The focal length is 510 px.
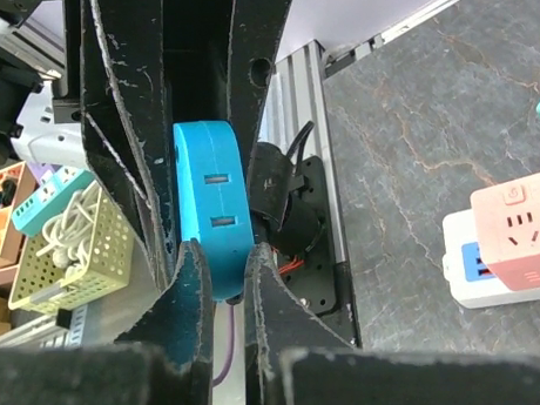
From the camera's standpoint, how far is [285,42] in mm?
751

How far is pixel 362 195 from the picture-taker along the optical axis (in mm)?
566

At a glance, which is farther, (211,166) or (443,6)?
(443,6)

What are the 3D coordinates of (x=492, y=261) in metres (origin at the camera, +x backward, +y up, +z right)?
(-0.354, -0.040, 0.150)

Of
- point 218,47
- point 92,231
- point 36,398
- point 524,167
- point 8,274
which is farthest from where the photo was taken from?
point 8,274

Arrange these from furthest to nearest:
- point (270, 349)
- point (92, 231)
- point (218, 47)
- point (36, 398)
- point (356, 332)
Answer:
point (92, 231), point (356, 332), point (218, 47), point (270, 349), point (36, 398)

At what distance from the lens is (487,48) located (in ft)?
1.795

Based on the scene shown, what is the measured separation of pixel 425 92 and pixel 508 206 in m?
0.244

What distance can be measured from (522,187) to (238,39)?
0.272m

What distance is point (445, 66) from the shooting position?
573 mm

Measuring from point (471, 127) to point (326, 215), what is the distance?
173mm

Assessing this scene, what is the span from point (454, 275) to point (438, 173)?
12.7 centimetres

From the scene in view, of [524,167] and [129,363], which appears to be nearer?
[129,363]

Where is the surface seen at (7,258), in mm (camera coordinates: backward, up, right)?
(-1336, -153, -714)

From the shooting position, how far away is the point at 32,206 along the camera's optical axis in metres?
0.841

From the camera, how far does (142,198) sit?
185 mm

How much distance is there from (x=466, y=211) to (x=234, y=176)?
344mm

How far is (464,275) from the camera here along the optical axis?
423 mm

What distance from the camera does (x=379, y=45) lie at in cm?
68.4

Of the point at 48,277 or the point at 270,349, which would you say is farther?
the point at 48,277

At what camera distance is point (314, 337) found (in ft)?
0.271

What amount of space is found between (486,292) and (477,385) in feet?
1.342

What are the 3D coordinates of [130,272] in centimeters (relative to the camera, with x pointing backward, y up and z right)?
(-77.0, -10.8, -21.4)
